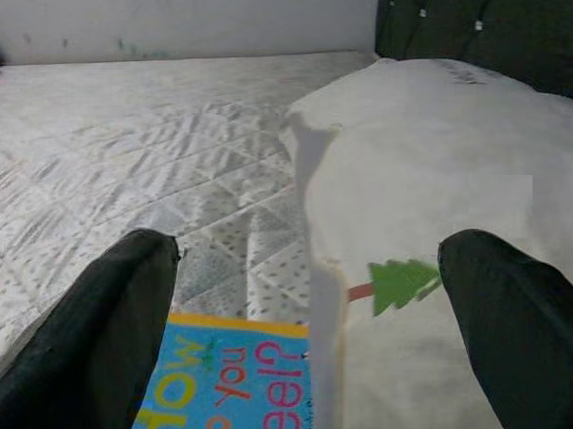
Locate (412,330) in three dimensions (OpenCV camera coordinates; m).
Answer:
(0.069, 0.064, 0.221)

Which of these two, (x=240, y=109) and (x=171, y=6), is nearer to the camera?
(x=240, y=109)

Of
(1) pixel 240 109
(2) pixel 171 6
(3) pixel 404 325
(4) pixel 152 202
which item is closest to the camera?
(3) pixel 404 325

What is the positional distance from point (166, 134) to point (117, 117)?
6.90 inches

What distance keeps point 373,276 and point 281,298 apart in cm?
17.0

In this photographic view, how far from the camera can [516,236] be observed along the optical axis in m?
0.233

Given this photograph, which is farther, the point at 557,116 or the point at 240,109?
the point at 240,109

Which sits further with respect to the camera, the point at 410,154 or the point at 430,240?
the point at 410,154

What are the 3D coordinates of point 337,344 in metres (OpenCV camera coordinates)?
(0.030, 0.077, 0.237)

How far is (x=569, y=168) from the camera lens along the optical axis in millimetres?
261

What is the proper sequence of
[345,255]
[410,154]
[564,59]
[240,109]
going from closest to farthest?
[345,255] → [410,154] → [564,59] → [240,109]

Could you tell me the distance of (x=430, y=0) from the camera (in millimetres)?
825

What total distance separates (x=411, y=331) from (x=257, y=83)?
0.915 m

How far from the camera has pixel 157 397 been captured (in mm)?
309

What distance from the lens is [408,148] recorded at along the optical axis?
328 millimetres

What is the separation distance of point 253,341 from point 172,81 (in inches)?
35.73

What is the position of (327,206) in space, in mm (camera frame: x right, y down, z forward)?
(34, -7, 341)

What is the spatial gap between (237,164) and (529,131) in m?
0.441

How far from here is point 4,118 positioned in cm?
88.6

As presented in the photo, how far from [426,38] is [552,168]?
0.694 meters

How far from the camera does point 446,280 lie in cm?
10.5

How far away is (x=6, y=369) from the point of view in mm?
56

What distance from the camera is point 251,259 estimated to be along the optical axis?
45.7 cm
